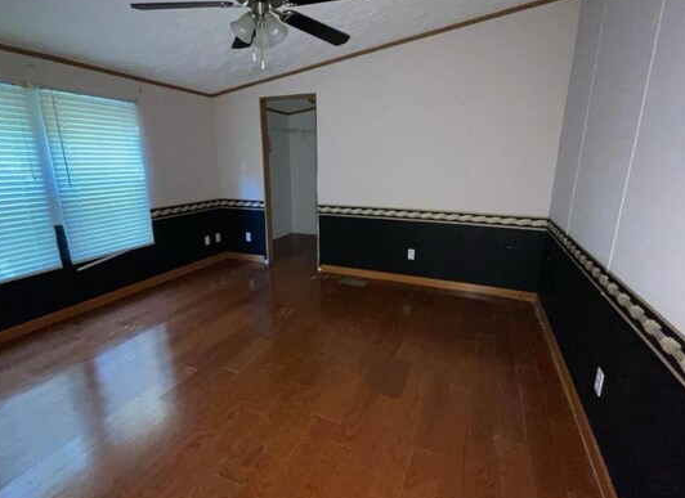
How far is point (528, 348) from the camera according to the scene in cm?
236

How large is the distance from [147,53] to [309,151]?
2.98 m

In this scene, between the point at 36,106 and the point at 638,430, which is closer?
the point at 638,430

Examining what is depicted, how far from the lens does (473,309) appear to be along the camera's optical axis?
117 inches

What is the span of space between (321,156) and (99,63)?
2.21m

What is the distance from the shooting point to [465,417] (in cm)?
172

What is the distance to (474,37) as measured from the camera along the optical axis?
9.32ft

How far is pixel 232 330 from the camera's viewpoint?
2592mm

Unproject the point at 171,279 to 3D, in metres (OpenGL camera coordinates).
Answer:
(-2.05, -0.36, -3.77)

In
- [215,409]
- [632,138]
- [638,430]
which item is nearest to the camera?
[638,430]

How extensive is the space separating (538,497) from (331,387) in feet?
3.54

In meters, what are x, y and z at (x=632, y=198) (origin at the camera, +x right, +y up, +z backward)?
(1.27, 0.22, -1.37)

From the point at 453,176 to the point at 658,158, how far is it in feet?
6.66

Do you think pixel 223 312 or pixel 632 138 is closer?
pixel 632 138

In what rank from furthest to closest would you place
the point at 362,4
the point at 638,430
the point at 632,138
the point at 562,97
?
the point at 562,97
the point at 362,4
the point at 632,138
the point at 638,430

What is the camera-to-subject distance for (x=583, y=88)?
220cm

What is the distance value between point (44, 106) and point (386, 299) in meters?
3.39

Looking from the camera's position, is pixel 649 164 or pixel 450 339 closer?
pixel 649 164

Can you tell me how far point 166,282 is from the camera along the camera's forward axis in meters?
3.70

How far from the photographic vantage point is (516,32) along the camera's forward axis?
2.71 m

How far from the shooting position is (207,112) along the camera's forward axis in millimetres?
4032

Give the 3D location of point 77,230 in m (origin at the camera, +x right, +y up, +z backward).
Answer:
(-2.41, 0.17, -2.84)

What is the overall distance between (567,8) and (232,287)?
402 centimetres
